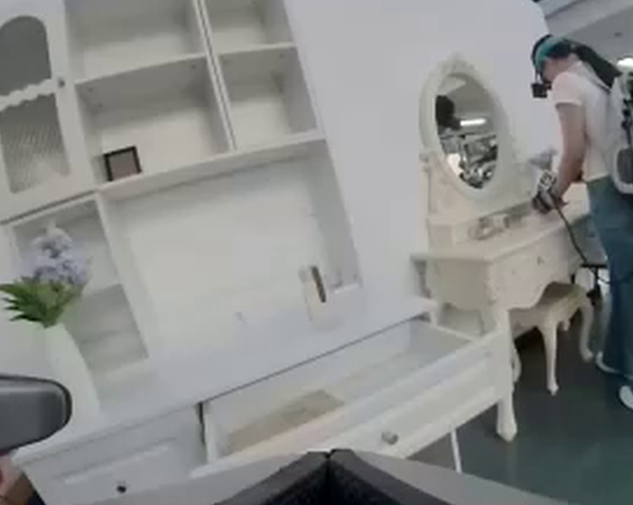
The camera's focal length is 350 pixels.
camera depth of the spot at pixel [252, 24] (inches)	48
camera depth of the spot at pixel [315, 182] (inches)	51
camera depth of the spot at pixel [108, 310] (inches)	41
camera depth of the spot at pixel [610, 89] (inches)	38
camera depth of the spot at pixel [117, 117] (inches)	43
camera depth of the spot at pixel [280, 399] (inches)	29
